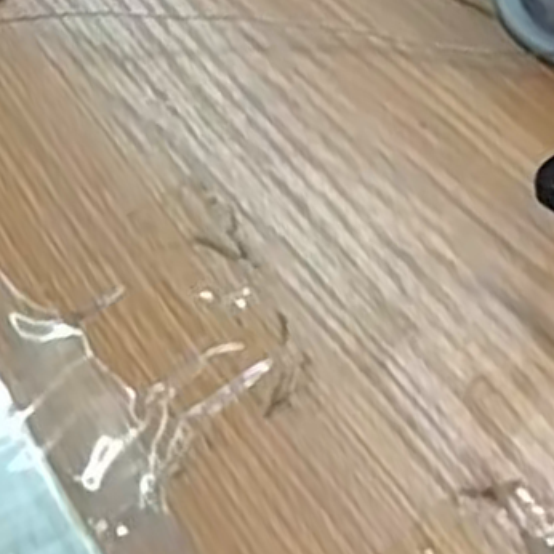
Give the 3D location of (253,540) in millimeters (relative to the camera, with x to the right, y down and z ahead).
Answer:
(-4, 48, 224)

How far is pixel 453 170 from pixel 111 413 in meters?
0.093

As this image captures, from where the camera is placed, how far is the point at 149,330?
25.1cm

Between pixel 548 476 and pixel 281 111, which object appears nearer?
pixel 548 476

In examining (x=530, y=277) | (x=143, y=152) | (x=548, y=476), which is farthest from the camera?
(x=143, y=152)

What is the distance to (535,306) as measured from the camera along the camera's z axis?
24.4 centimetres

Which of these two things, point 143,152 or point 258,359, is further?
point 143,152

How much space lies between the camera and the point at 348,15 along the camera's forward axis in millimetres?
297

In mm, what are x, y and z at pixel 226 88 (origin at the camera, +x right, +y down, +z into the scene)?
(-12, -46, 285)

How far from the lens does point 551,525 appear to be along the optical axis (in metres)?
0.218

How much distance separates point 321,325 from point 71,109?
0.287 feet

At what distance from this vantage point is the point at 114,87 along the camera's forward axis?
0.951 ft

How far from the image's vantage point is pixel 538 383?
234 mm

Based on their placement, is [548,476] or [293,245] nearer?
[548,476]

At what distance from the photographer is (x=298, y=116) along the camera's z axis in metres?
0.280

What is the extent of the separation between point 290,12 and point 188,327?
9.6 cm

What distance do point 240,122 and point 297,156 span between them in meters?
0.017

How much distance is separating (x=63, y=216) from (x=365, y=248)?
6.9 cm

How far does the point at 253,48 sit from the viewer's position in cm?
29.3

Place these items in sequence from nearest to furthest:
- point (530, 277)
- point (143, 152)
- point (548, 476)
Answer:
point (548, 476) → point (530, 277) → point (143, 152)

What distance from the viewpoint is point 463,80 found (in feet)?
0.918

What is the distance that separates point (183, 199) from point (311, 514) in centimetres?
8.0

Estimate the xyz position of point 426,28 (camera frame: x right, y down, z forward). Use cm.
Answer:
(3.8, -6.3, 29.1)
